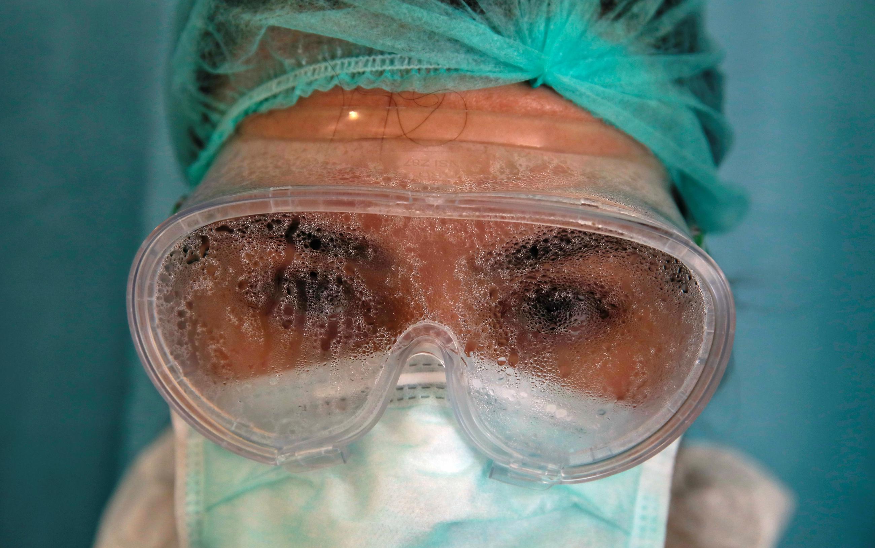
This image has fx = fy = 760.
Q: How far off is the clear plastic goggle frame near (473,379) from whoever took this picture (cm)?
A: 19.5 cm
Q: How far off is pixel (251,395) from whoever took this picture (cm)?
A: 20.0 cm
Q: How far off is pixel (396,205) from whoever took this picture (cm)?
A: 16.7 cm
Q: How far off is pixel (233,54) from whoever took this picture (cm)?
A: 20.5 cm
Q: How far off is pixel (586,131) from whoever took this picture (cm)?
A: 19.1 cm
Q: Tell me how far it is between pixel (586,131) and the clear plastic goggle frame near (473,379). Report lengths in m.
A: 0.069 m
